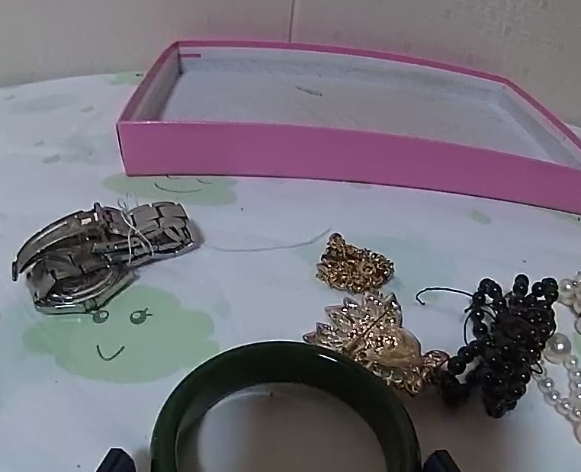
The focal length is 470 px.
Between the gold leaf brooch near (380,341) and the steel watch near (105,261), the distance is 10.3cm.
The estimated depth of the steel watch near (105,261) from the camera is 16.6cm.
The camera sees the gold leaf brooch near (380,341) at a depth of 14.7cm.
Ranking the shallow pink tray near (357,158) and the surface at (410,30) by depth, the farther comes out as the surface at (410,30).
Between the surface at (579,269) and the surface at (401,4), the one that lies farther from the camera is the surface at (401,4).
The estimated depth of the surface at (411,229) from the camera is 21.5cm.
The surface at (80,10) appears at a camera distance of 35.4cm.
